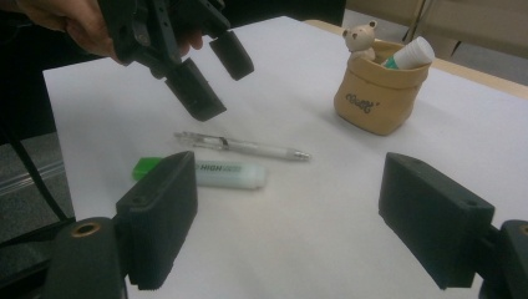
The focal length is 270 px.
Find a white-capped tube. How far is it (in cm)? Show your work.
Position in the image: (411, 52)
Edge pixels: (402, 49), (415, 67)
Size in pixels = √((415 - 402)² + (67 - 49)²) = 22 px
Actual size ≈ 2.1 cm
Distance = focal length × actual size / size in pixels = 270 × 2.1 / 22 = 25.8 cm
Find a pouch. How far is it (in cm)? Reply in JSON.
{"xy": [380, 94], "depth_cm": 26.6}
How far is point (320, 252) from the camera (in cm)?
19.5
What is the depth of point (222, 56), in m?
0.248
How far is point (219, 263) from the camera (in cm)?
19.0
